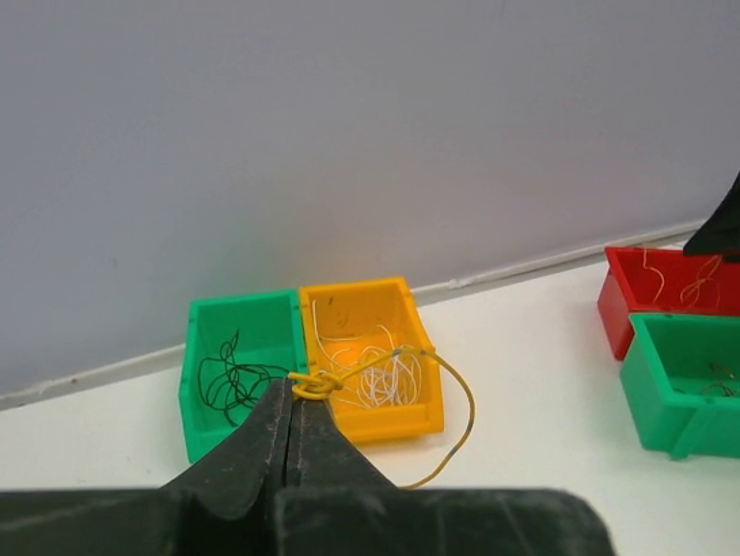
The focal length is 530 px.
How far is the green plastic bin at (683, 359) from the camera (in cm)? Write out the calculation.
True span ≈ 13.6 cm
Edges: (684, 316), (684, 457)
Span in the image = 457 - 316 = 141 px
Distance = focal length × true span / span in the image = 530 × 13.6 / 141 = 51.1 cm
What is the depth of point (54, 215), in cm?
52.3
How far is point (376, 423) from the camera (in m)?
0.494
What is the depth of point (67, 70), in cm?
45.0
